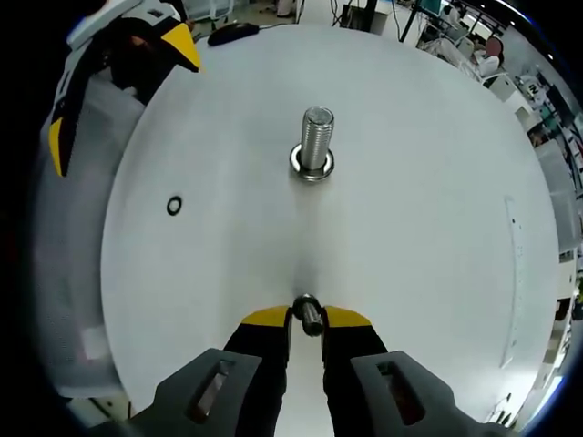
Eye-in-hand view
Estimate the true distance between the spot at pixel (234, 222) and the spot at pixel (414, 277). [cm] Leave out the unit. 15.9
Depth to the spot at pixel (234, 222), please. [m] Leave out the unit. 0.150
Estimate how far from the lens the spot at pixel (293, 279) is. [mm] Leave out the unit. 140
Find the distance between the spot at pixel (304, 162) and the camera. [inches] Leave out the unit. 5.5
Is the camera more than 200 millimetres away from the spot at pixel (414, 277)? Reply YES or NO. NO
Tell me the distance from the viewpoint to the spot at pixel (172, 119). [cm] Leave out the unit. 18.0
